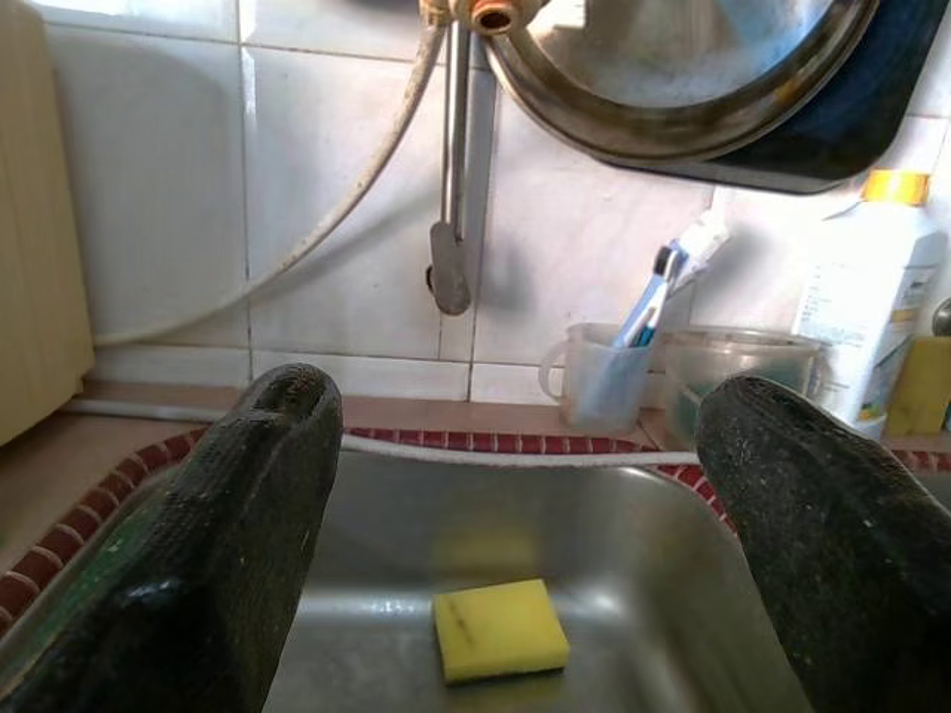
<question>Does a 200 mm opening suffice to grasp the sponge near (502,629) across its width?</question>
<answer>Yes</answer>
